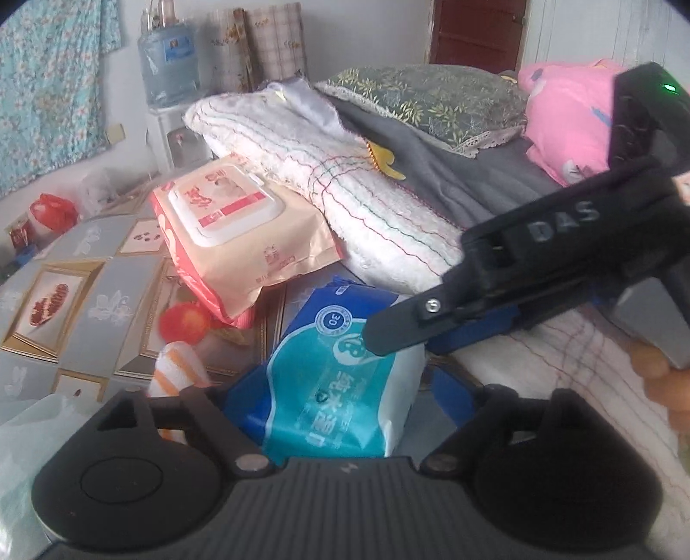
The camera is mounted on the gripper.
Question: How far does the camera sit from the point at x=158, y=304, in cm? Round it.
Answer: 24 cm

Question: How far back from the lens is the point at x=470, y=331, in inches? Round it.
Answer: 6 in

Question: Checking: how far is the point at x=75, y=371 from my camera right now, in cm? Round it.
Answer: 19 cm

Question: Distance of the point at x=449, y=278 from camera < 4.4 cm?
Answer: no

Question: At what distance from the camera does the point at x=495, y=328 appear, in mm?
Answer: 165 mm

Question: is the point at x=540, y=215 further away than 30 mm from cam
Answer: yes

